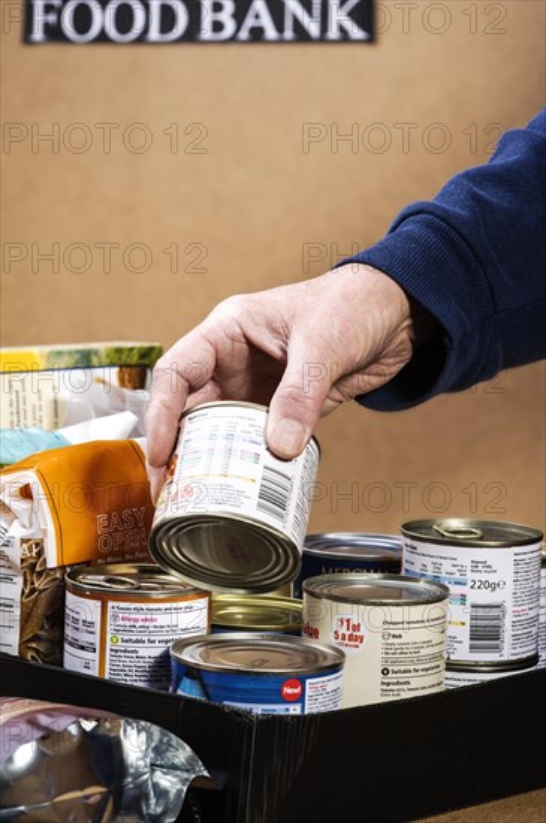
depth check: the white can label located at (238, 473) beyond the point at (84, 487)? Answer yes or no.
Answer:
no
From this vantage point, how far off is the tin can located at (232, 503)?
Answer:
83.6 cm
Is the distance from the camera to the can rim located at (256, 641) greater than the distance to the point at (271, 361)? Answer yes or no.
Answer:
no
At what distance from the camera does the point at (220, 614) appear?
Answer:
95.7 cm
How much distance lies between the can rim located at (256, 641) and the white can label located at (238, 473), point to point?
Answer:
9.7 cm
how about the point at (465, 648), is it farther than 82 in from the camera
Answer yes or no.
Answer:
no
